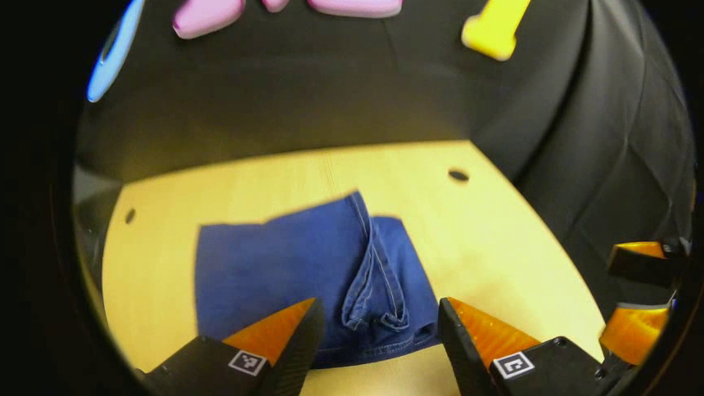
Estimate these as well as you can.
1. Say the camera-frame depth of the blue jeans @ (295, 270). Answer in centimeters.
36
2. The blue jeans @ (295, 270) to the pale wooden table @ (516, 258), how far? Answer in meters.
0.37
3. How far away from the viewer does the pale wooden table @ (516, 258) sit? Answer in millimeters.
380
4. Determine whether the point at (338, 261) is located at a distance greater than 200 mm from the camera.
Yep.
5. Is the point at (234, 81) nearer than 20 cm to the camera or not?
Nope.
